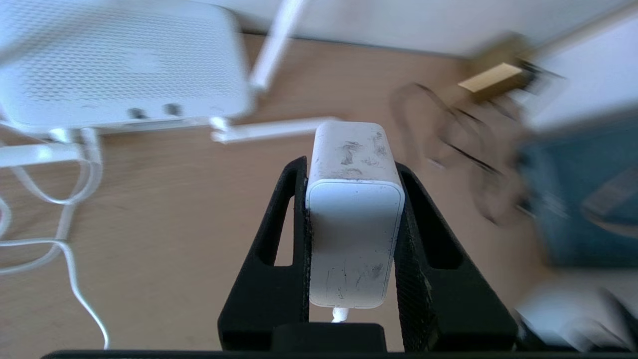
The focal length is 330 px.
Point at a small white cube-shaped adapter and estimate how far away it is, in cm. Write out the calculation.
Pixel: (355, 196)
Edges: (309, 213), (400, 217)
Apparent size = √((400 - 309)² + (217 - 213)²) = 91 px
True size ≈ 2.8 cm
Depth = focal length · true size / apparent size = 330 · 2.8 / 91 = 10.2 cm
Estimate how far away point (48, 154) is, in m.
0.266
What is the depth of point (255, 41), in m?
0.410
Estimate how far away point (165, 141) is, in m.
0.335
